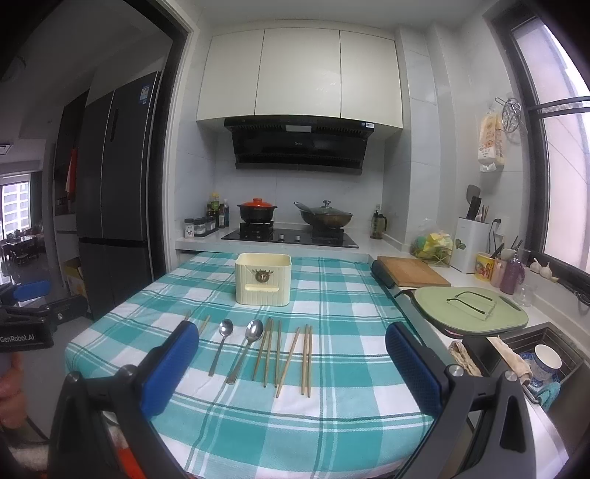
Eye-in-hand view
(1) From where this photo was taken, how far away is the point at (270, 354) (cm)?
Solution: 43.8 centimetres.
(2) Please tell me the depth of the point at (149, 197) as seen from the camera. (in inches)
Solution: 39.4 inches.
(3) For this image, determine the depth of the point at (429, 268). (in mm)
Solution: 789 millimetres.
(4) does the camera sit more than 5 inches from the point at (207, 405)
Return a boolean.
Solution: True
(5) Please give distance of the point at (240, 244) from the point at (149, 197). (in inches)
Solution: 22.1 inches.
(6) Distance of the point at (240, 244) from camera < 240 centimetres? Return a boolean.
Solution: True
